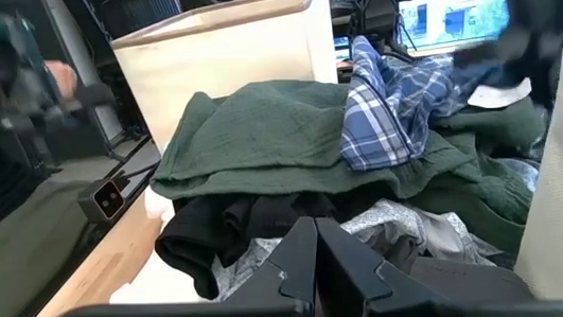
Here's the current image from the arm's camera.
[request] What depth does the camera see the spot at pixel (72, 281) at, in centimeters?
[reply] 38.7 centimeters
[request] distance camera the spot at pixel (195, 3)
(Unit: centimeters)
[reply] 74.3 centimeters
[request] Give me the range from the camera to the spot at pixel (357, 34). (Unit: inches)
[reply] 27.7 inches
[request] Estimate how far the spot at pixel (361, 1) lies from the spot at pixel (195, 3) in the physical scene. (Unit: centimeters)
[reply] 34.6 centimeters
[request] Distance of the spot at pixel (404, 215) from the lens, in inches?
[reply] 8.9 inches
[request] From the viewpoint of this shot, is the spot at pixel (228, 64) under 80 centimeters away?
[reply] Yes
